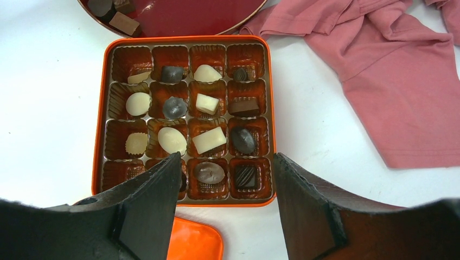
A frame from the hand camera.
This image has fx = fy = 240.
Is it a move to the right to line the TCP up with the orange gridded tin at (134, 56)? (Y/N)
N.

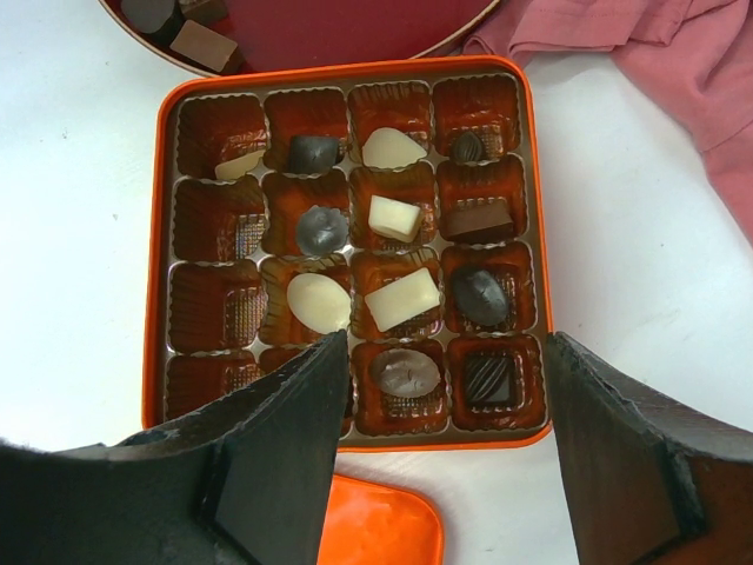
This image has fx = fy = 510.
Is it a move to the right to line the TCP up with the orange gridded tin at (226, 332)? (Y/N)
N.

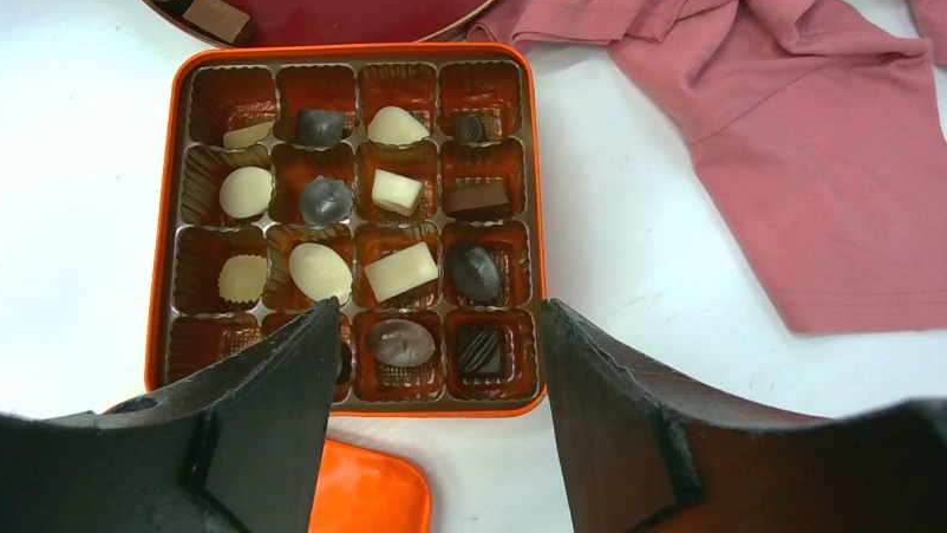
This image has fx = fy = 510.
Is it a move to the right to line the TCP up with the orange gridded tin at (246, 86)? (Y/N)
N.

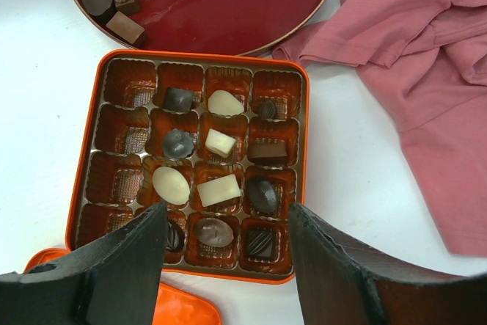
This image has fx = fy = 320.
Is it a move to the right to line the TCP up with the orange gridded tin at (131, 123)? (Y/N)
N.

